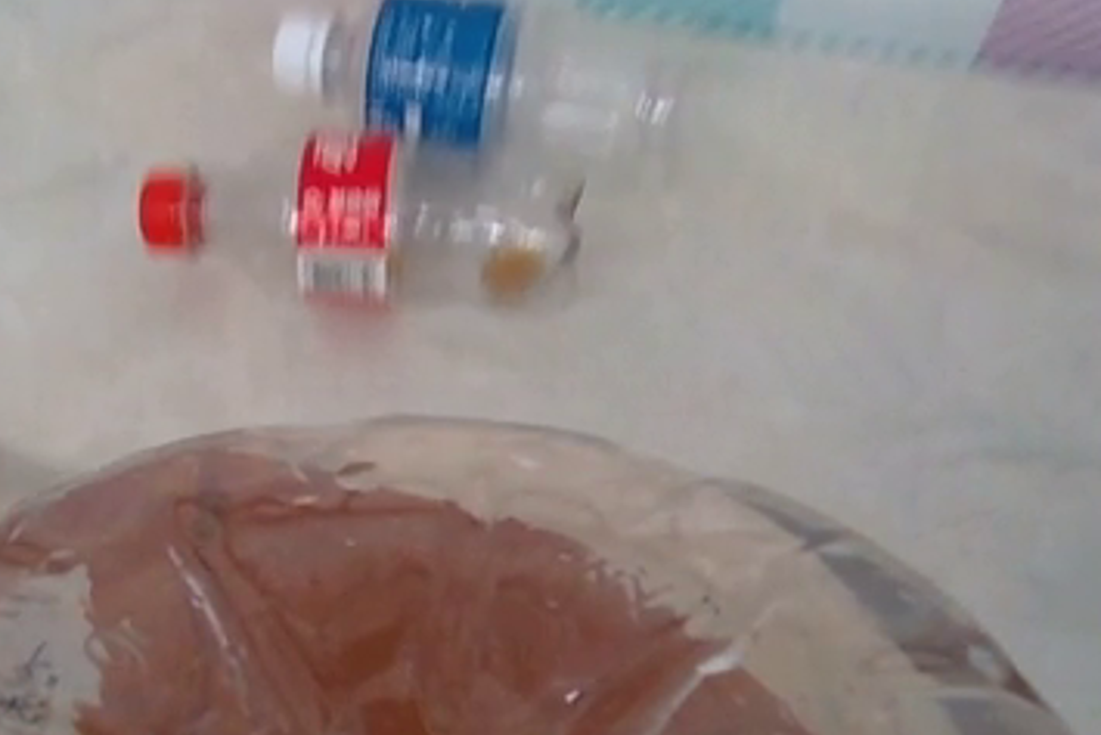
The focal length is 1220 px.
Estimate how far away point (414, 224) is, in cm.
45.5
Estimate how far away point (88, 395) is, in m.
0.45
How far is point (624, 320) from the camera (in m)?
0.46
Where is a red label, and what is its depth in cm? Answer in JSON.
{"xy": [345, 206], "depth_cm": 41.7}
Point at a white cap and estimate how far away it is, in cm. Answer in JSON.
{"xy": [305, 35], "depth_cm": 47.4}
